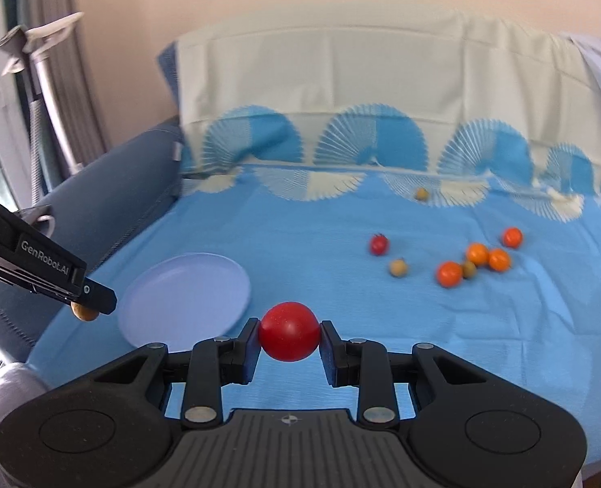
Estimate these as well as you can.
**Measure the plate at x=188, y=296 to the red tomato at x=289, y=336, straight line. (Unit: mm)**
roughly 322 millimeters

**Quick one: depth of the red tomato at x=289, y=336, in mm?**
roughly 119 millimeters

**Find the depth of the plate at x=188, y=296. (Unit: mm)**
roughly 400 millimeters

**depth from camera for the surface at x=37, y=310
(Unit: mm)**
roughly 297 millimeters

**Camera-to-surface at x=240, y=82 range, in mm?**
roughly 621 millimeters

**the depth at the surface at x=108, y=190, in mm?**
roughly 481 millimeters

